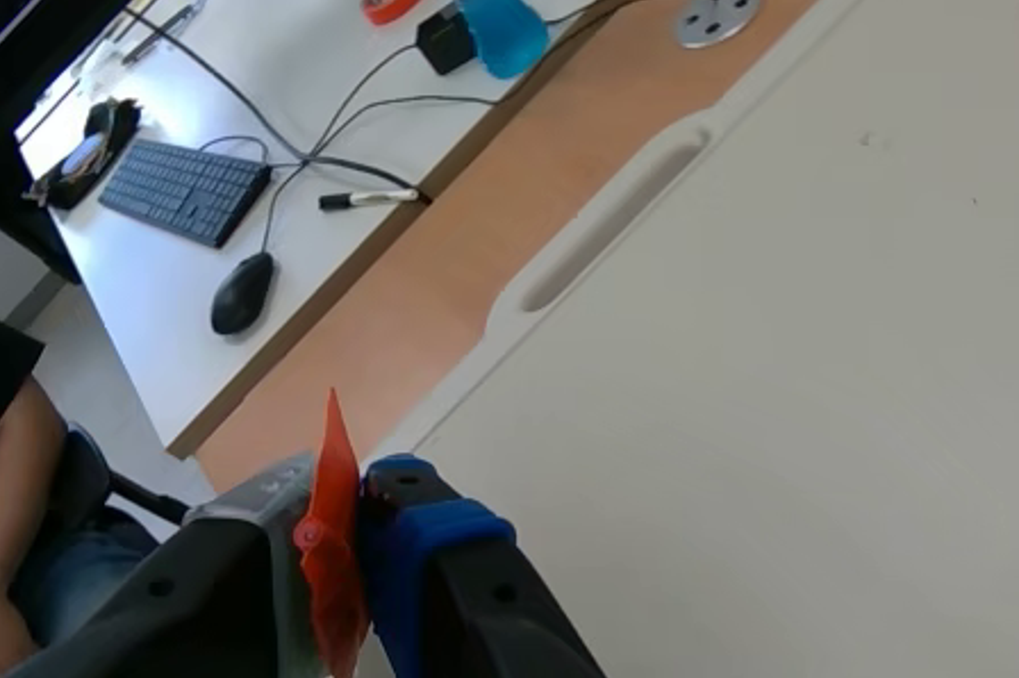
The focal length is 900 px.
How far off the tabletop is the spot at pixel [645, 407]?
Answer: 0.000 m.
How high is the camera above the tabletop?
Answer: 0.252 m.
